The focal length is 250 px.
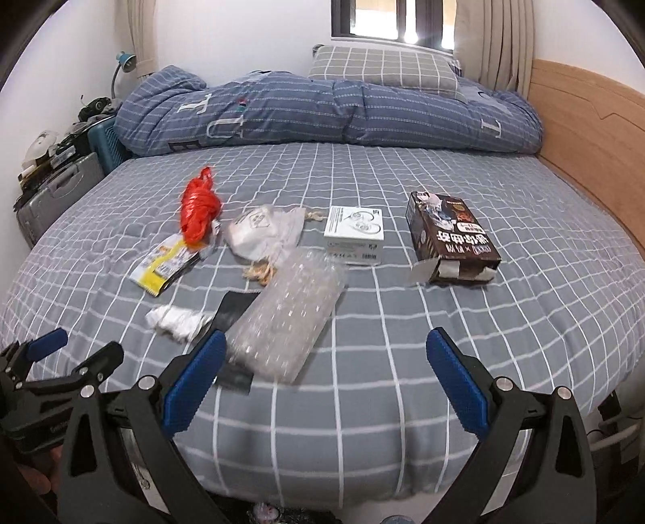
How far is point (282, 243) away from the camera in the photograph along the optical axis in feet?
1.027

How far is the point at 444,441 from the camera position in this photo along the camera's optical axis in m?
0.150

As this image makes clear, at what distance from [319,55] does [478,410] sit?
48.34 inches

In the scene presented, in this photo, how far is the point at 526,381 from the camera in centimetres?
17.3

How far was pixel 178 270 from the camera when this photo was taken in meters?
0.283

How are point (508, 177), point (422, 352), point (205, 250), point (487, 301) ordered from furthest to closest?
point (508, 177) → point (205, 250) → point (487, 301) → point (422, 352)

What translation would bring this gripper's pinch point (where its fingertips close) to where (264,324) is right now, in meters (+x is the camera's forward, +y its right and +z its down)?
(0.066, -0.054, 0.014)

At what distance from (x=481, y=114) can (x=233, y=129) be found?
91.5 cm

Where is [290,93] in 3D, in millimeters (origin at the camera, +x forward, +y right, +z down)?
(655, -123, -539)

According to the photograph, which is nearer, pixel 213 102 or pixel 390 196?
pixel 390 196

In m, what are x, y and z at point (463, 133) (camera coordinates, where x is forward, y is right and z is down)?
(0.716, 0.490, -0.470)

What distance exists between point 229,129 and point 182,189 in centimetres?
34.7

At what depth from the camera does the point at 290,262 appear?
256mm

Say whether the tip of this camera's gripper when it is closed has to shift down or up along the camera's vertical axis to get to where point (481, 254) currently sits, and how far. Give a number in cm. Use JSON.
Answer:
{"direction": "up", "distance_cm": 4.6}

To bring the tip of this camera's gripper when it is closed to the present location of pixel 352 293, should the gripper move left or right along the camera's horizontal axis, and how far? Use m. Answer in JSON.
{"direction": "right", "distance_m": 0.025}

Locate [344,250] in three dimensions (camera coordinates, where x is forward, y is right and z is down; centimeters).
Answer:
(29.5, 1.9, -1.4)

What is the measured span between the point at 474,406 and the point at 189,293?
0.984ft

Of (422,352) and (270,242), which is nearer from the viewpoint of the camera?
(422,352)

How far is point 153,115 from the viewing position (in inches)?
27.55

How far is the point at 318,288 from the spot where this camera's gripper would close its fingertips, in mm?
103

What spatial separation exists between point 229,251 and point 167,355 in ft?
0.551

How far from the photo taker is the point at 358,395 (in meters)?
0.176

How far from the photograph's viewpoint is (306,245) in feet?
1.084

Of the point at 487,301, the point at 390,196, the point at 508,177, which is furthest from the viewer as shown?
the point at 508,177

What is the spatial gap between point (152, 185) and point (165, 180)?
0.143 feet

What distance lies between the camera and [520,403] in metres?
0.050

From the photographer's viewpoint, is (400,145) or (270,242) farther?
(400,145)
